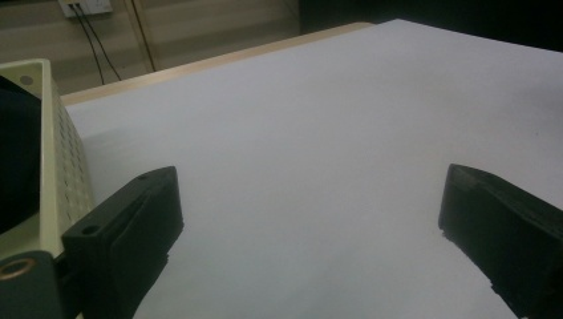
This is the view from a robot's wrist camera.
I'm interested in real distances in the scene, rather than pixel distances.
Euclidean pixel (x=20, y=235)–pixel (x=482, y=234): 26.7 centimetres
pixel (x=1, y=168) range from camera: 17.8 centimetres
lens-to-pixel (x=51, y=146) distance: 14.3 centimetres
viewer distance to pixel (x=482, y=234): 7.6 centimetres
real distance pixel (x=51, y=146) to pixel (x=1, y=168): 6.9 centimetres
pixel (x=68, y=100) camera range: 41.7 centimetres
